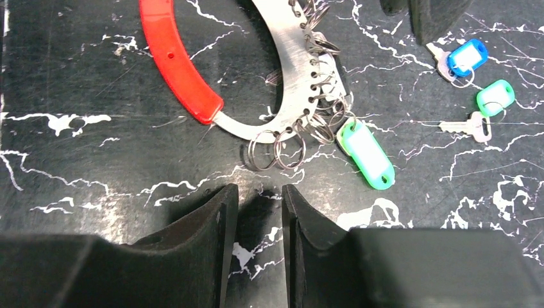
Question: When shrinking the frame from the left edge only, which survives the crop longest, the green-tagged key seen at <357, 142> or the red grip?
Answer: The green-tagged key.

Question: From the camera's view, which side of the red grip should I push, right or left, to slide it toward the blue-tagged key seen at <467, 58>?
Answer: Left.

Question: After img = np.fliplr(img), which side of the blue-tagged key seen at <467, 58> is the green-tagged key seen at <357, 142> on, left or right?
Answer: Right.

